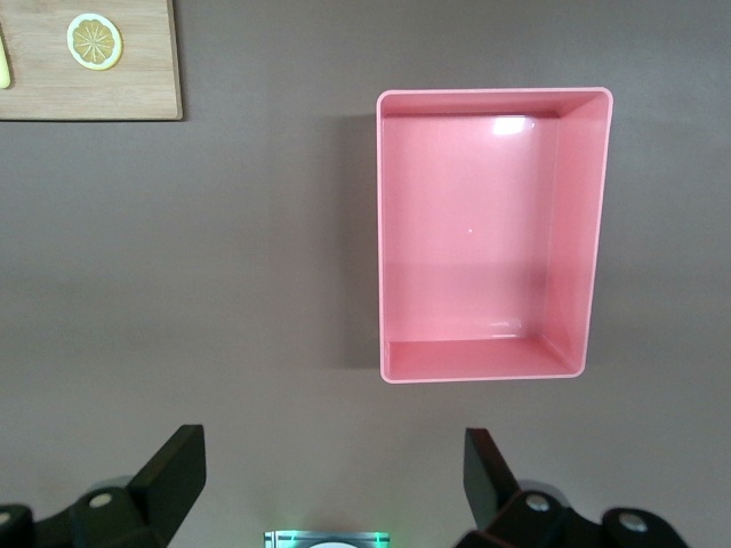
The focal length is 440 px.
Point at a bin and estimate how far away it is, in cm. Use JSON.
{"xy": [578, 227], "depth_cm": 51.3}
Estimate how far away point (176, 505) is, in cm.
12.8
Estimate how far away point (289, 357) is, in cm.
61.3
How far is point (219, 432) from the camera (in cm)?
63.9
